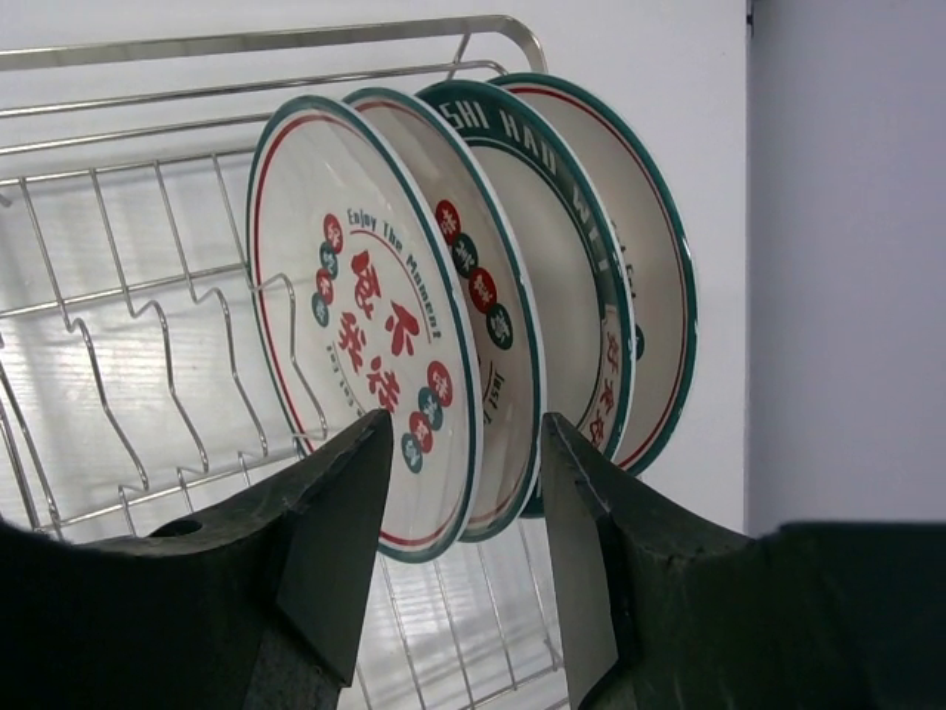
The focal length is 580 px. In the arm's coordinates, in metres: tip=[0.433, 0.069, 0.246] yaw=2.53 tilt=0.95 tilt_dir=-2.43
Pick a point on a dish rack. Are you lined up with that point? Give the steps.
Dish rack: at (139, 406)
Spot straight below the gripper: (397, 404)
Error right in the image ~ -0.125 m
Error up in the image ~ -0.007 m
Image right, in the arm's axes = (cos(yaw), sin(yaw)) = (cos(2.53), sin(2.53)) = (-0.819, 0.574)
Image up, in the arm's axes = (-sin(yaw), cos(yaw)) = (-0.574, -0.819)
Move = error right * image right + error up * image up = -0.125 * (-0.819, 0.574) + (-0.007) * (-0.574, -0.819) = (0.106, -0.066) m
Target = tip + move = (0.433, 0.069) + (0.106, -0.066) = (0.539, 0.003) m
Distance to move = sqrt(0.106**2 + (-0.066)**2) = 0.125 m
Lined up (within 0.02 m)? 0.125 >= 0.02, so no
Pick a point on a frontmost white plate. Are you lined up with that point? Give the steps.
Frontmost white plate: at (365, 332)
Spot straight below the gripper: (397, 404)
Error right in the image ~ -0.012 m
Error up in the image ~ 0.031 m
Image right, in the arm's axes = (cos(yaw), sin(yaw)) = (cos(2.53), sin(2.53)) = (-0.819, 0.574)
Image up, in the arm's axes = (-sin(yaw), cos(yaw)) = (-0.574, -0.819)
Move = error right * image right + error up * image up = -0.012 * (-0.819, 0.574) + 0.031 * (-0.574, -0.819) = (-0.008, -0.032) m
Target = tip + move = (0.433, 0.069) + (-0.008, -0.032) = (0.425, 0.037) m
Distance to move = sqrt((-0.008)**2 + (-0.032)**2) = 0.033 m
Lined up (within 0.02 m)? 0.033 >= 0.02, so no
